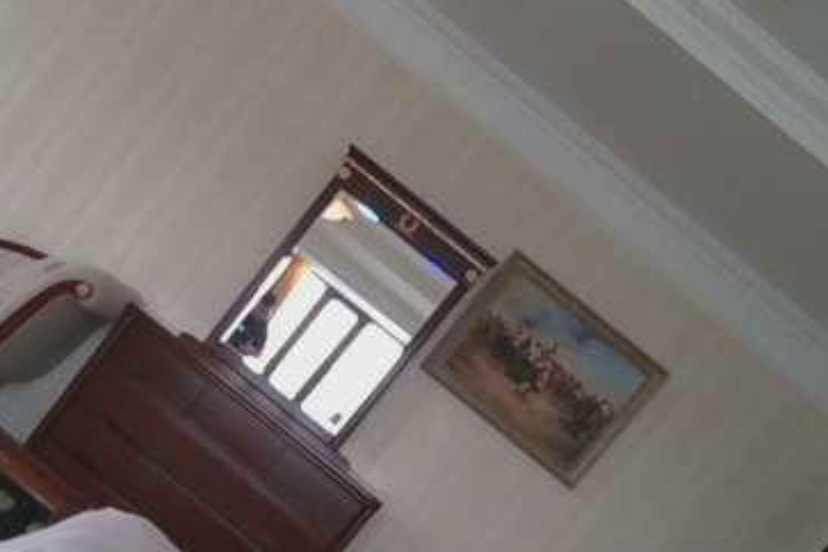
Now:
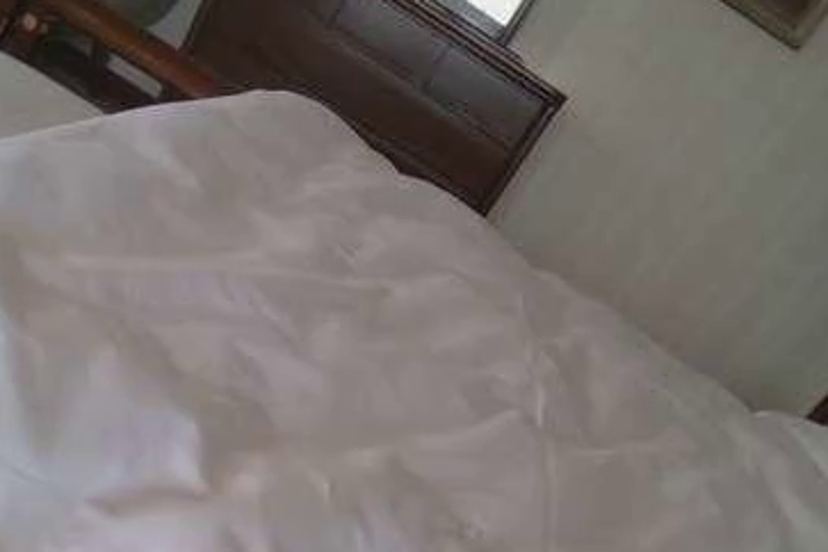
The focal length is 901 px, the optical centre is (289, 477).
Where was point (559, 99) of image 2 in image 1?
[376, 504]
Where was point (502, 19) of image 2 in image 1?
[333, 430]
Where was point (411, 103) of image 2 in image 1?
[247, 489]
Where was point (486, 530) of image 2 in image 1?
out of view
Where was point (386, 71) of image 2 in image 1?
[228, 459]
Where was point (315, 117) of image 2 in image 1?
[134, 537]
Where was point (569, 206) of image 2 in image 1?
out of view
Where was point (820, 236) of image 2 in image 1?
out of view
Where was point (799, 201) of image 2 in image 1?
out of view
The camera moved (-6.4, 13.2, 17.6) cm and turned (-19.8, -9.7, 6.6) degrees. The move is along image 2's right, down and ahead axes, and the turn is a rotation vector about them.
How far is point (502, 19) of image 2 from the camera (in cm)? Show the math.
Same point in image 1: (333, 430)
Lens distortion: small
Corrected for the turn = (333, 430) rotated by (19.8, 9.7, -6.6) degrees = (475, 78)
Disparity in y = 78 - 19 = 59 px
Pixels from centre = 78 - 477 = -399 px
Depth = (focal length × move down - pixels from centre × move ahead) / disparity = (901 × 13.2 - (-399) × 17.6) / 59 = (11893.2 - (-7022.4)) / 59 = 18915.6 / 59 = 320.6 cm
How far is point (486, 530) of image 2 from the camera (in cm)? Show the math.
Same point in image 1: out of view, so can't triangulate
Estimated depth ≈ 55.9 cm
